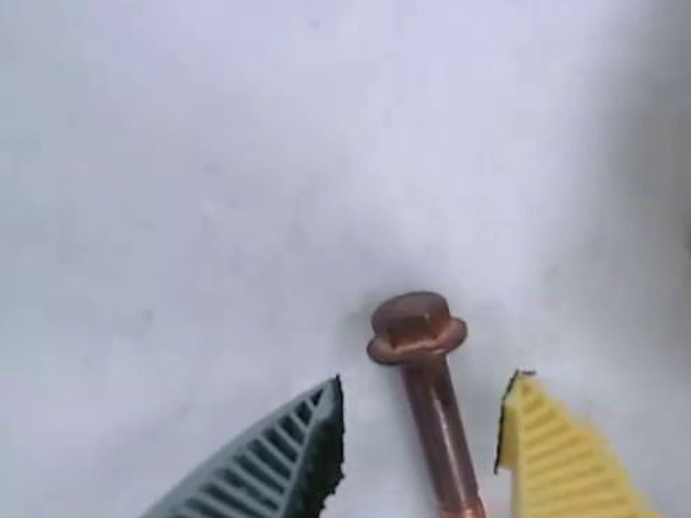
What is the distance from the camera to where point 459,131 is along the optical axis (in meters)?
0.127

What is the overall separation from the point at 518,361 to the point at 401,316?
1.24 inches

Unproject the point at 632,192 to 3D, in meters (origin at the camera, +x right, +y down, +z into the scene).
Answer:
(0.059, -0.014, 0.129)

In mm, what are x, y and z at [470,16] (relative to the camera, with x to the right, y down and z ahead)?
(24, -46, 123)

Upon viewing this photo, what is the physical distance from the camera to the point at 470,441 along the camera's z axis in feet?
0.456

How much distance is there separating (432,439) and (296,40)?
0.276 ft

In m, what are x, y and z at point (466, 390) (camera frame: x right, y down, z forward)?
(0.027, 0.029, 0.137)

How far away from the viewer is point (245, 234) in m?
0.131

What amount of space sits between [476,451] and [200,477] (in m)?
0.067

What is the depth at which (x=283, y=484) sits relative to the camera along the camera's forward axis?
9.6 centimetres

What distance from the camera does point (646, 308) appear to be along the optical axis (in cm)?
13.4

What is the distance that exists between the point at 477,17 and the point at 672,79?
41 millimetres

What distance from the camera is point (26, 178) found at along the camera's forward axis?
129mm

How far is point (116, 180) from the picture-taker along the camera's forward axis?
5.09 inches

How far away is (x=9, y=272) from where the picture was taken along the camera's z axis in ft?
0.435

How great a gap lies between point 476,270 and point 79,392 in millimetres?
88

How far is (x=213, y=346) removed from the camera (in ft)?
0.444
